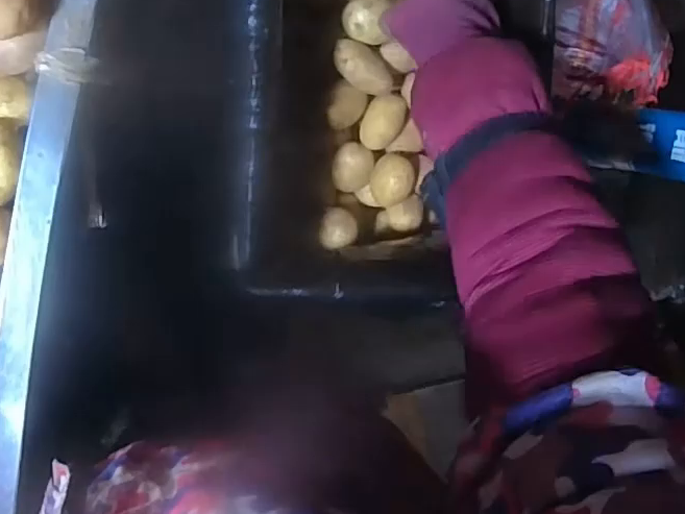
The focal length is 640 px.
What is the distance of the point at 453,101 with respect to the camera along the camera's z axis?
0.440 m

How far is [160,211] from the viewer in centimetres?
83.0

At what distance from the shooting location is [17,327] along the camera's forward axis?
33.9 centimetres

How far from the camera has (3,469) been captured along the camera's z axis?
0.349 meters

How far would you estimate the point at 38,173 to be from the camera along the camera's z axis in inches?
13.16
